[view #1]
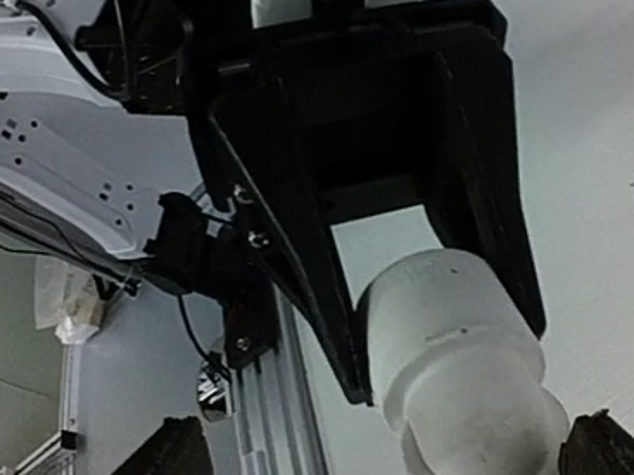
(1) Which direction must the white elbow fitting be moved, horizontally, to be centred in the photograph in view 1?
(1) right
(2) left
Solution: 2
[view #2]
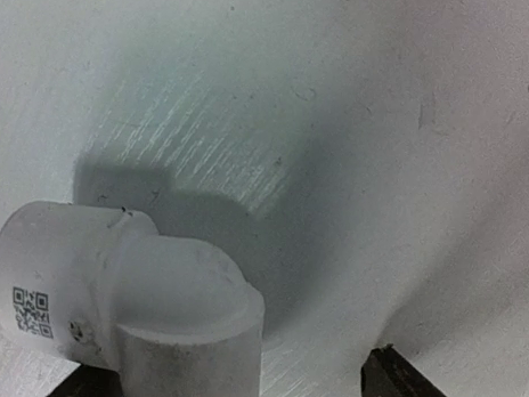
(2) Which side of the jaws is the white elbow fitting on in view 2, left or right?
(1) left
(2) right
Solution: 1
